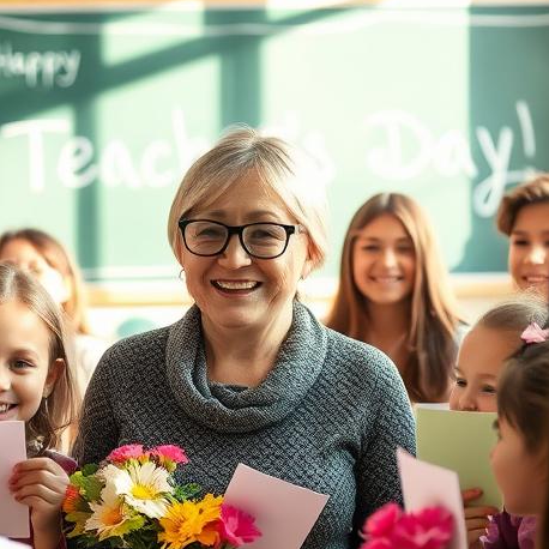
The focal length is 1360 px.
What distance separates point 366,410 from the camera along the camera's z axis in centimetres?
199

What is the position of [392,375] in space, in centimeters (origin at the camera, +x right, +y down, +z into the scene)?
(18, 15, 205)

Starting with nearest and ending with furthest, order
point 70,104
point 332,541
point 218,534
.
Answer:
point 218,534
point 332,541
point 70,104

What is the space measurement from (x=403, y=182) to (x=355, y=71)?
0.43 metres

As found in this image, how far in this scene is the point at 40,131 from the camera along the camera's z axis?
15.8 feet

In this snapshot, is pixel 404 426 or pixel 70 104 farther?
pixel 70 104

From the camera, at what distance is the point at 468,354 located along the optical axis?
2.33 meters

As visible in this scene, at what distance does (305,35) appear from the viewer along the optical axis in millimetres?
4840

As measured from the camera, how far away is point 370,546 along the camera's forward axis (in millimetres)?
1397

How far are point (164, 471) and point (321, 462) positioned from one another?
0.35m

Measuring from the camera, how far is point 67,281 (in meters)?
4.03

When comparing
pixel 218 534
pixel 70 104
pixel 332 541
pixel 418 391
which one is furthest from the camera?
pixel 70 104

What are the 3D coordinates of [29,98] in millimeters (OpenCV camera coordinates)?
(-874, -626, 4820)

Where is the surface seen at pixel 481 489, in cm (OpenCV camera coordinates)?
(32, 33, 210)

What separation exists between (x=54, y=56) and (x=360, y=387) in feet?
10.1

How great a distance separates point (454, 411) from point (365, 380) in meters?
0.16

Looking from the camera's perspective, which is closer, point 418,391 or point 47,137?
point 418,391

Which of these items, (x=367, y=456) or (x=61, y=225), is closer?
(x=367, y=456)

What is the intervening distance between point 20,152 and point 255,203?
2975 millimetres

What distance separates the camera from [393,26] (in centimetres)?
486

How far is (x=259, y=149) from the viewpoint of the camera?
2.04 m

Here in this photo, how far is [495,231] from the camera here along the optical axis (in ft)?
16.0

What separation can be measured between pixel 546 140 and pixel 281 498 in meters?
3.45
